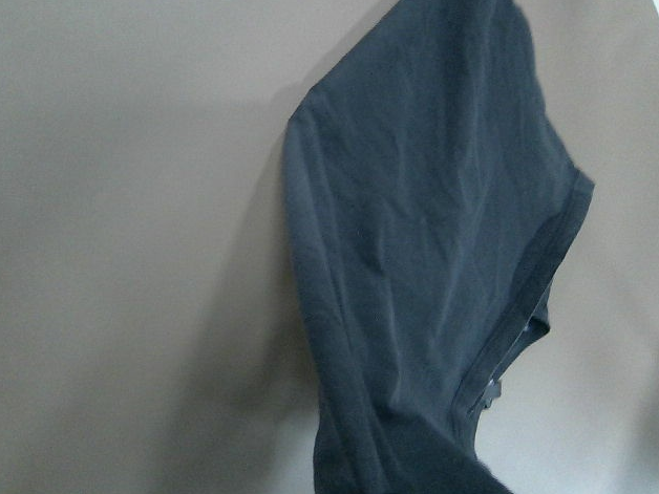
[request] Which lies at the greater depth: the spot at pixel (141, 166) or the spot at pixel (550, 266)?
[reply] the spot at pixel (550, 266)
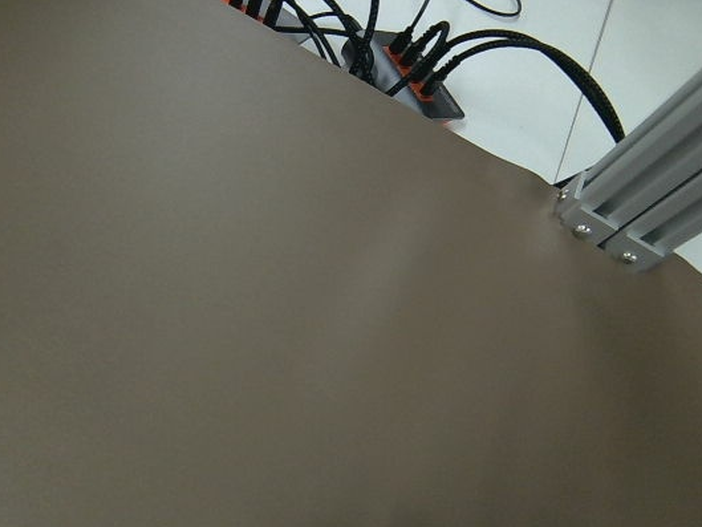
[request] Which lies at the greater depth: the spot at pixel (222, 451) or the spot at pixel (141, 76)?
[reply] the spot at pixel (141, 76)
